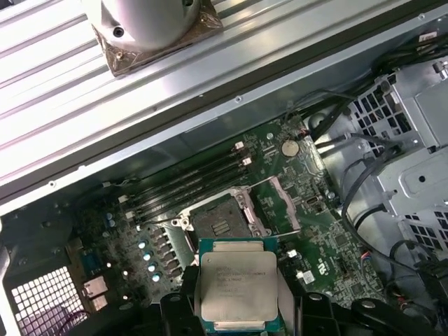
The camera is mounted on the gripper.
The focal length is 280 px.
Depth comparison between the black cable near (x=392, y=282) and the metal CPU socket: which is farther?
The black cable

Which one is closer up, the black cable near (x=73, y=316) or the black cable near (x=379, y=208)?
The black cable near (x=73, y=316)

